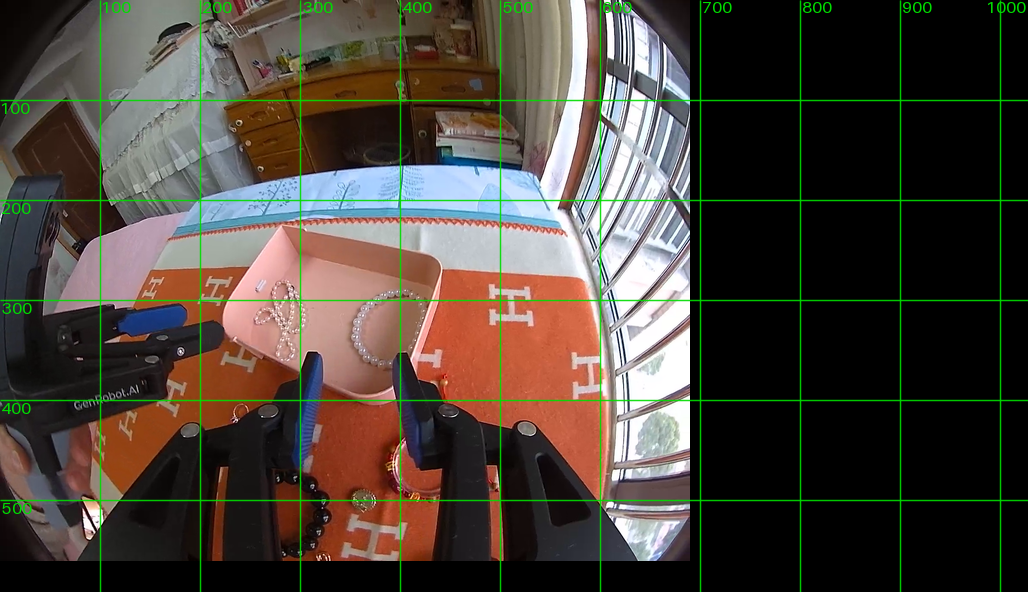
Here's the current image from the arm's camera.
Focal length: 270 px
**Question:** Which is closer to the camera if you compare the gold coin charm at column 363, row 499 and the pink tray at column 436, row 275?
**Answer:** the gold coin charm

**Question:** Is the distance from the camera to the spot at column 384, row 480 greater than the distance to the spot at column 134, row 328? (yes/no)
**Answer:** yes

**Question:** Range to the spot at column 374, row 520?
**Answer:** 149 mm

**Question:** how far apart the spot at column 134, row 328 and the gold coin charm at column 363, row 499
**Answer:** 212 mm

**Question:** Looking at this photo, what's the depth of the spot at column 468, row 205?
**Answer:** 303 mm

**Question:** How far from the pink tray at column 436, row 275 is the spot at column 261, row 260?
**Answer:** 171 mm

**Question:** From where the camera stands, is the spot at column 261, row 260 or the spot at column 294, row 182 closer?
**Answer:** the spot at column 261, row 260

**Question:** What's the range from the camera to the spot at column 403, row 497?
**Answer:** 156 mm

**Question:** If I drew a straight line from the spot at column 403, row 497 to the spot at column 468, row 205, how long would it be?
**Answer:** 324 mm

